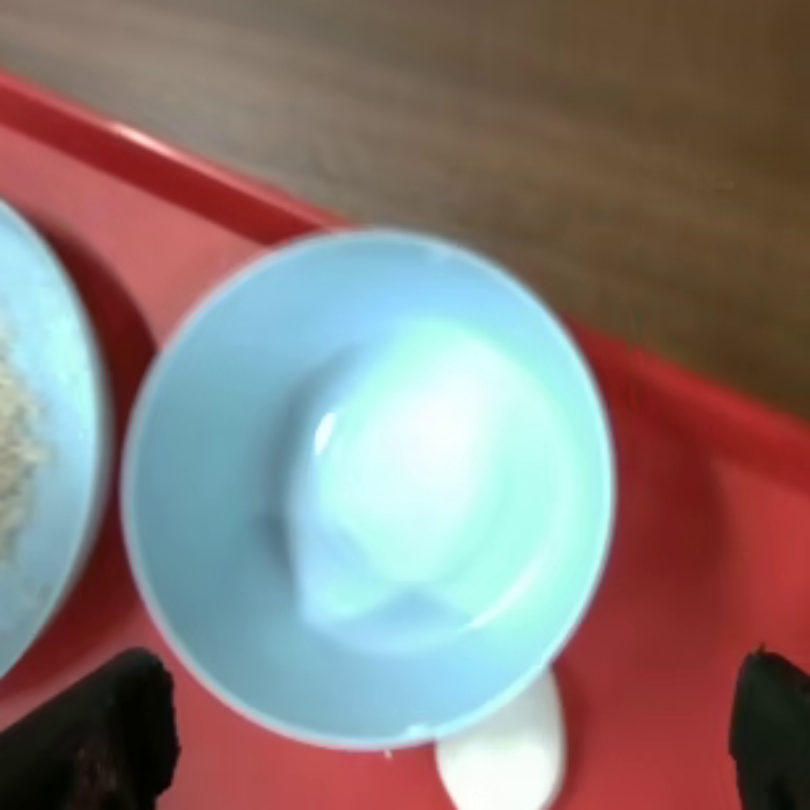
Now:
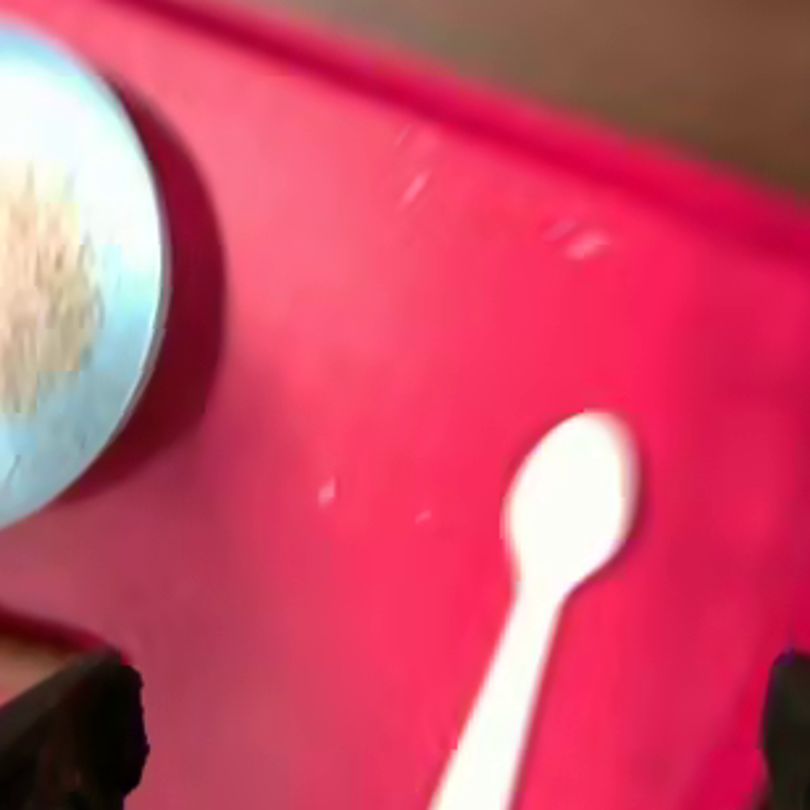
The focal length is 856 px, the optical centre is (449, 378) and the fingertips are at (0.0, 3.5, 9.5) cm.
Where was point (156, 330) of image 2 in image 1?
[90, 516]
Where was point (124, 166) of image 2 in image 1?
[65, 333]
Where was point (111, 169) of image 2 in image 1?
[51, 334]
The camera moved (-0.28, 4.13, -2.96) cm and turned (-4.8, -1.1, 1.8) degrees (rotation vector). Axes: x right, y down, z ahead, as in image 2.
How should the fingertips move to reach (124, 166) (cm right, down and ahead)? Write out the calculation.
In image 1: (65, 333)
Lens distortion: small
Corrected for the turn = (65, 333) rotated by (4.8, 1.1, -1.8) degrees = (80, 273)
Shift in y = 273 - 166 = 107 px
Pixels from centre = 273 - 378 = -105 px
Depth = (focal length * move down - pixels from centre * move ahead) / shift = (856 * 4.13 - (-105) * (-2.96)) / 107 = (3535.28 - 310.8) / 107 = 3224.48 / 107 = 30.1 cm
Right of the camera = (x - centre x) * depth / focal length = (124 - 449) * 30.1 / 856 = -11.4 cm
Down from the camera = (y - centre y) * depth / focal length = (166 - 378) * 30.1 / 856 = -7.5 cm
Offset = (right, down, depth) - fingertips = (-11.4, -7.5, 30.1) - (0.0, 3.5, 9.5) = (-11.4, -11.0, 20.6) cm
Is that point where the fingertips would close? no
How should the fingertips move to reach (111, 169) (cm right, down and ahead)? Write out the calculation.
In image 1: (51, 334)
Lens distortion: small
Corrected for the turn = (51, 334) rotated by (4.8, 1.1, -1.8) degrees = (66, 275)
Shift in y = 275 - 169 = 106 px
Pixels from centre = 275 - 378 = -103 px
Depth = (focal length * move down - pixels from centre * move ahead) / shift = (856 * 4.13 - (-103) * (-2.96)) / 106 = (3535.28 - 304.88) / 106 = 3230.4 / 106 = 30.5 cm
Right of the camera = (x - centre x) * depth / focal length = (111 - 449) * 30.5 / 856 = -12.0 cm
Down from the camera = (y - centre y) * depth / focal length = (169 - 378) * 30.5 / 856 = -7.4 cm
Offset = (right, down, depth) - fingertips = (-12.0, -7.4, 30.5) - (0.0, 3.5, 9.5) = (-12.0, -10.9, 21.0) cm
Is that point where the fingertips would close? no
